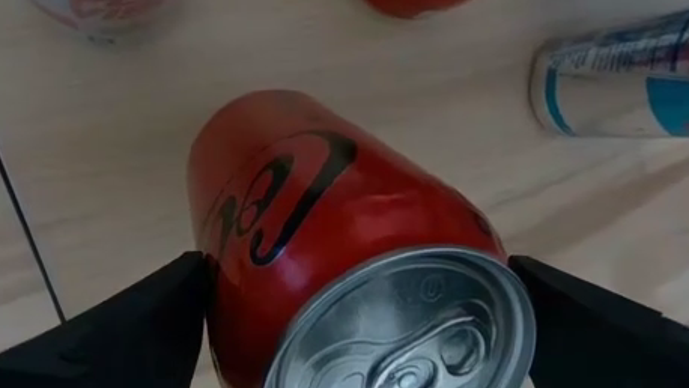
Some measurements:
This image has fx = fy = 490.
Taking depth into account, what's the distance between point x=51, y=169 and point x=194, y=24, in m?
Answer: approximately 0.079m
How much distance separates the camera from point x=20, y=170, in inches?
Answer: approximately 6.9in
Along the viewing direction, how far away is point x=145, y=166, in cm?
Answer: approximately 19.3cm
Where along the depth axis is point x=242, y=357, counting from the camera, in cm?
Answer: approximately 8.4cm
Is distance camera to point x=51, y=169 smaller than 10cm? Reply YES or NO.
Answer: NO
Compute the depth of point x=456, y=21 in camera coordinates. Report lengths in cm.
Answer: approximately 24.1cm
